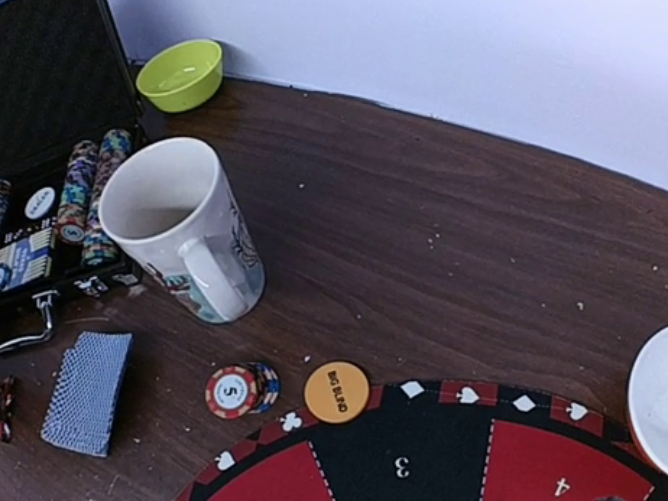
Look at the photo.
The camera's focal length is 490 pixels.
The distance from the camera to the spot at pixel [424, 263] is 41 cm.
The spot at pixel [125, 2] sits 60 cm from the camera.
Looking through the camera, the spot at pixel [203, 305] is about 37 cm away.
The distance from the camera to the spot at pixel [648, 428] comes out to 27 cm.
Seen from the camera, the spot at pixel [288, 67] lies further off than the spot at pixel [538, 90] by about 14 cm.
